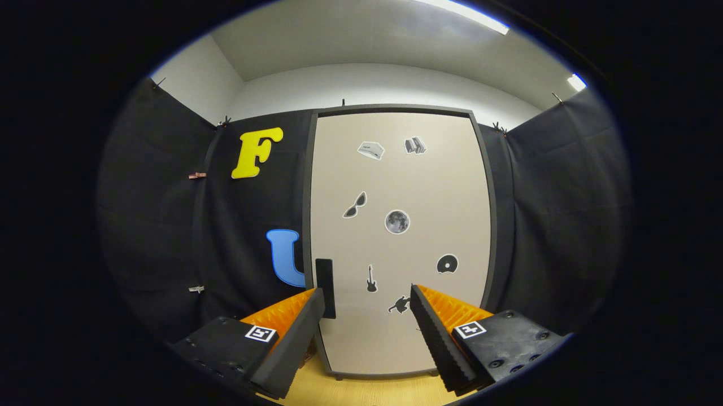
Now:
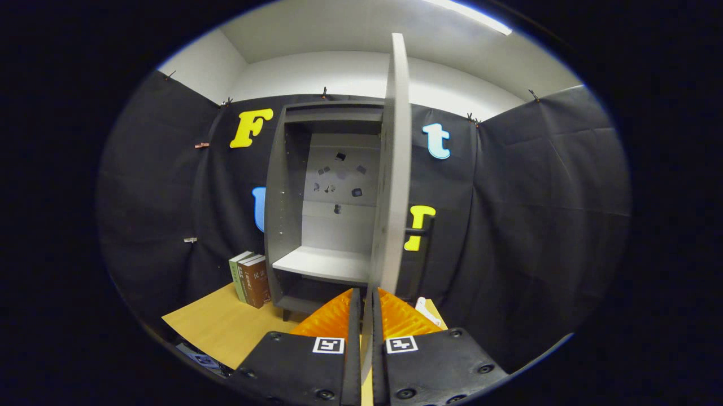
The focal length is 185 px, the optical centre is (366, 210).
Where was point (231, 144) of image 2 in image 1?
[233, 174]
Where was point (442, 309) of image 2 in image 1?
hidden
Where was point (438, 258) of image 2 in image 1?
hidden
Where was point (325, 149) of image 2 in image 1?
hidden
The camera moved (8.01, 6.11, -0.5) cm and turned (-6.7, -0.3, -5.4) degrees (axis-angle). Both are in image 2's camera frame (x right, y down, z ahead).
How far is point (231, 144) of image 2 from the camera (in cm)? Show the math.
Match in image 1: (233, 174)
Lens distortion: too large to triangulate
Estimated depth: about 82.5 cm
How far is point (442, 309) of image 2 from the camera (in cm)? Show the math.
Match in image 1: hidden, so can't triangulate
Estimated depth: about 112.8 cm
